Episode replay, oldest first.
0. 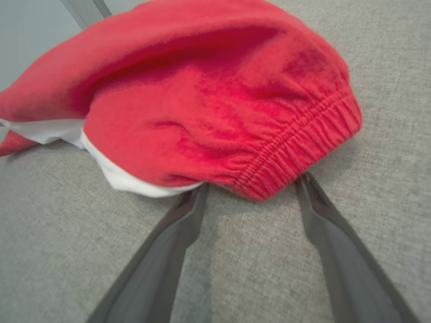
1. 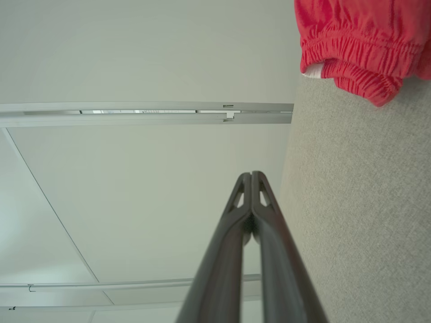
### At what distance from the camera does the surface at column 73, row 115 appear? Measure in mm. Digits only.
753

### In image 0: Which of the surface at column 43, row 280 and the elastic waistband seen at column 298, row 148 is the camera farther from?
surface at column 43, row 280

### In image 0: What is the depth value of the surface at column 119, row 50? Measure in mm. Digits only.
106

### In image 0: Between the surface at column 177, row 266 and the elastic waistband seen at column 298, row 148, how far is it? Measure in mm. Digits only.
59

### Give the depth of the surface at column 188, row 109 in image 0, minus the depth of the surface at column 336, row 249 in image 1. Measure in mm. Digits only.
-137

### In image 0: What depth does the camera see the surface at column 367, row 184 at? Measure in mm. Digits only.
82

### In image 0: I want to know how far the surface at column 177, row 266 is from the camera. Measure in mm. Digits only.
75

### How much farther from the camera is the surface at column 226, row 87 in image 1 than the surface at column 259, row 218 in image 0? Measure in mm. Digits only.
617

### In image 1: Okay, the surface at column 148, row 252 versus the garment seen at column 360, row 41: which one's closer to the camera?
garment seen at column 360, row 41

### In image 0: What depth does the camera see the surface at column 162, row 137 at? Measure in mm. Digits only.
96

